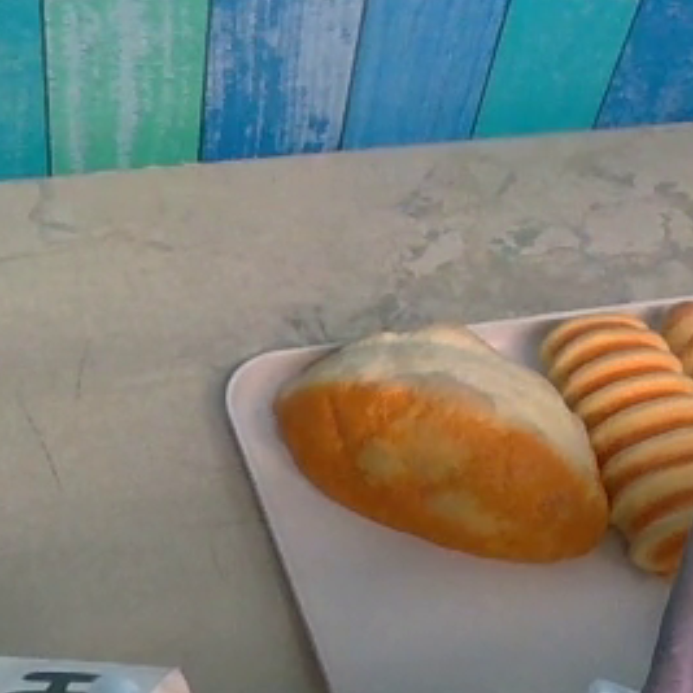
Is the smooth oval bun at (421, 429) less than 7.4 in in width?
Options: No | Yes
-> Yes
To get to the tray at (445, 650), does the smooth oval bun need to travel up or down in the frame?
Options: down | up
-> down
